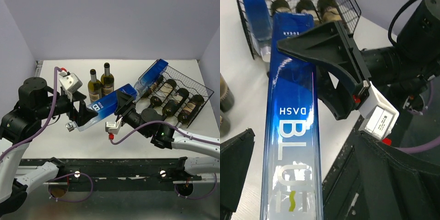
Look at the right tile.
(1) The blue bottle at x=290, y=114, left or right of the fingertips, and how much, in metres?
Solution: 0.019 m left.
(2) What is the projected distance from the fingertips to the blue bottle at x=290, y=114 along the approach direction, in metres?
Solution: 0.047 m.
